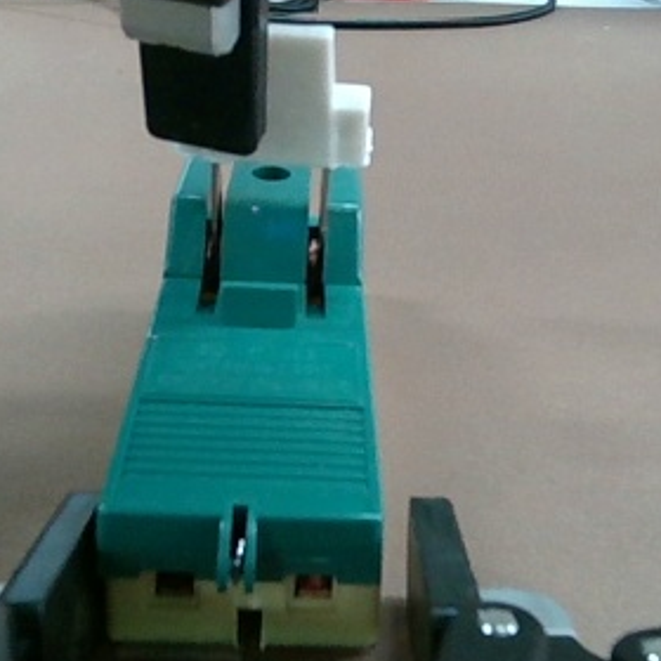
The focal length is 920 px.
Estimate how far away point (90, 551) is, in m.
0.143
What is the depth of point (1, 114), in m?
0.386
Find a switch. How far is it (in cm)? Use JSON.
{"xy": [249, 454], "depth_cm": 14.8}
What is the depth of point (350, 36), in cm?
52.4
